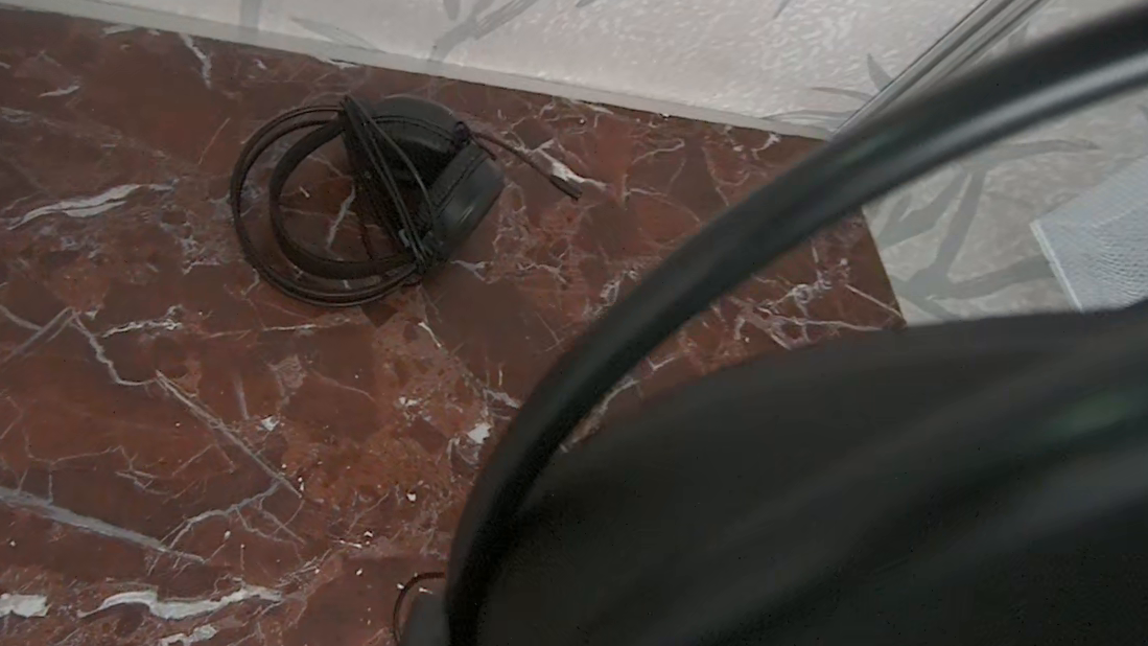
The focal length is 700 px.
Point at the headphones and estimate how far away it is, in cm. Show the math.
Position in the image: (422, 162)
Opposite edges: (270, 283), (437, 104)
Apparent size = √((437 − 270)² + (283 − 104)²) = 245 px
Real size ≈ 20.4 cm
Depth = focal length × real size / apparent size = 700 × 20.4 / 245 = 58.3 cm
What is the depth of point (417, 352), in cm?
61.8
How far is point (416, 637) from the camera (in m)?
0.082
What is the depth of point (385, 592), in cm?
52.0
